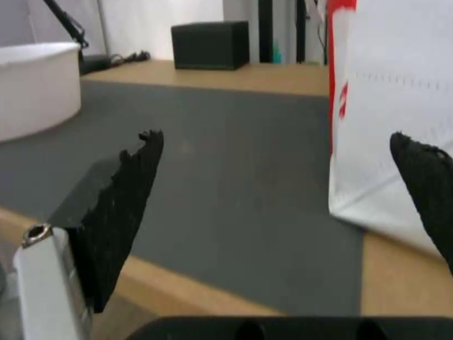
Report the longest visible dimension of the black box.
Answer:
9.0 in
How far is the black box from where the picture was taken?
Answer:
30.4 in
